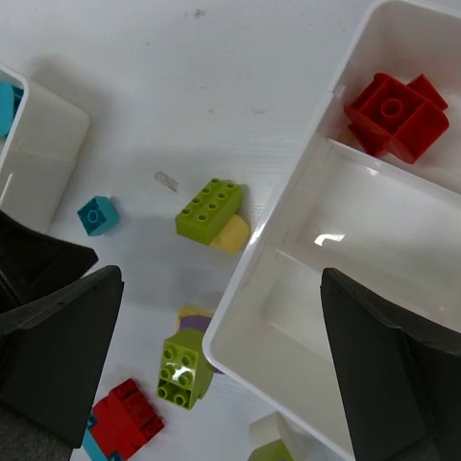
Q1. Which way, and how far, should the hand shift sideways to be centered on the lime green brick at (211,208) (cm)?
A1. 1.4 cm to the left

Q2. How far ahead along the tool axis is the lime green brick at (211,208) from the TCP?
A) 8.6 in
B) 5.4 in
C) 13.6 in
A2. B

